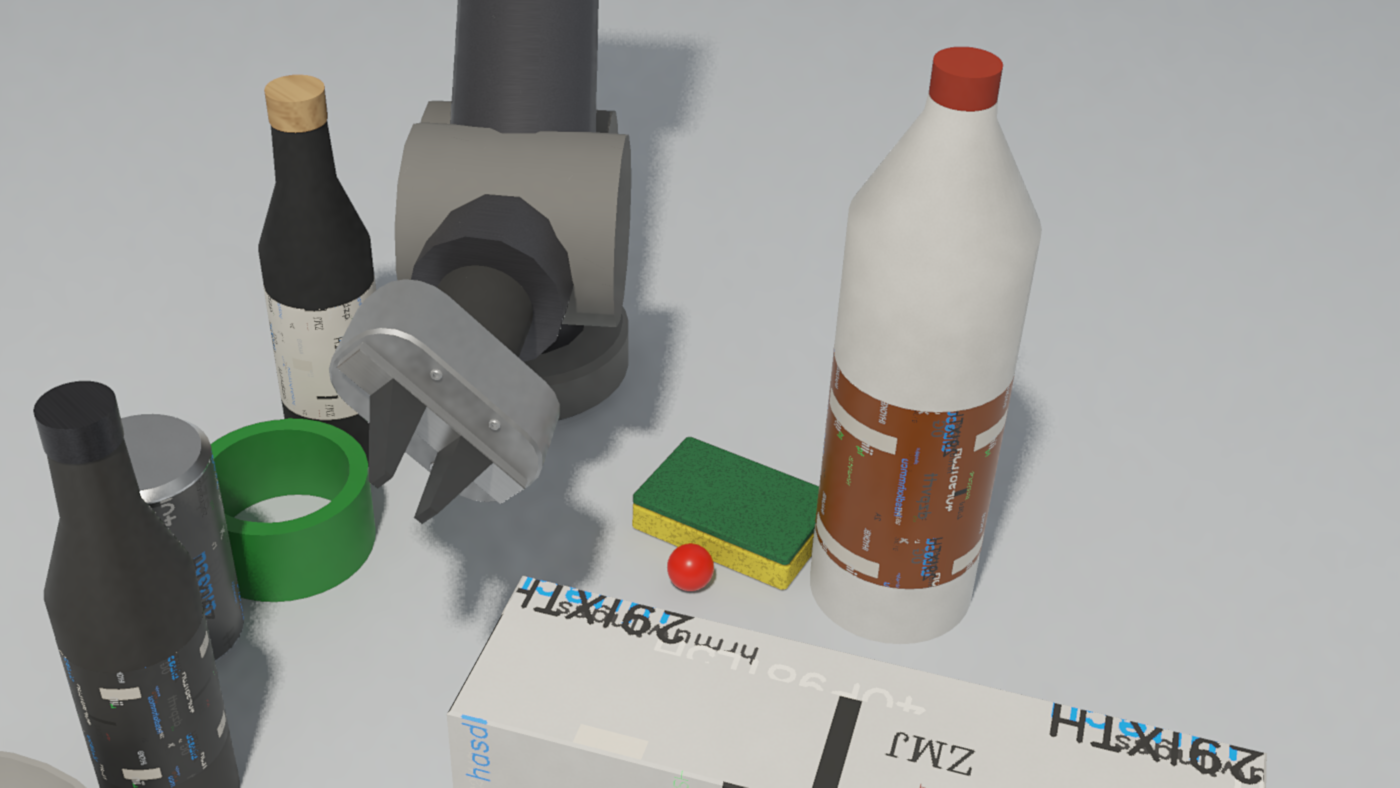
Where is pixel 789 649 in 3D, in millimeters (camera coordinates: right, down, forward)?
(24, 68, 433)

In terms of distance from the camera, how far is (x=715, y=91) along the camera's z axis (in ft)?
4.378

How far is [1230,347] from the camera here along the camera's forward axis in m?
1.073

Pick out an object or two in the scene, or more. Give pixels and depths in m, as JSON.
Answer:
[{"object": "ball", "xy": [690, 567], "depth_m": 0.860}, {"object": "sponge", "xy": [730, 511], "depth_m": 0.890}]

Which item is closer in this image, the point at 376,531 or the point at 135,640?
the point at 135,640

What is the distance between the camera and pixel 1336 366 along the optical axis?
3.480 feet

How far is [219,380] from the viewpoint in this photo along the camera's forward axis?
1.007m

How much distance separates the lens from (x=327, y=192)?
85.0cm

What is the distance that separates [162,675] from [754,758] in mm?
361

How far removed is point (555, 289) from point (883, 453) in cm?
17.4

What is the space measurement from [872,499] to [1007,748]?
0.391 meters

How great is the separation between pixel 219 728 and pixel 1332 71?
1105mm

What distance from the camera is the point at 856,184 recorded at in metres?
1.224

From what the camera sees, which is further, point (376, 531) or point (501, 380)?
point (376, 531)

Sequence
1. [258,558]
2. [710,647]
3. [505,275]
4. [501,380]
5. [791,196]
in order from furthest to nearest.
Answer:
[791,196], [258,558], [505,275], [501,380], [710,647]

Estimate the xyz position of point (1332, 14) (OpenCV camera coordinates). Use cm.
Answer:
(58.2, -34.9, 149.8)

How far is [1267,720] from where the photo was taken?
0.818 meters

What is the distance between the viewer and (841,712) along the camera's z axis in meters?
0.416
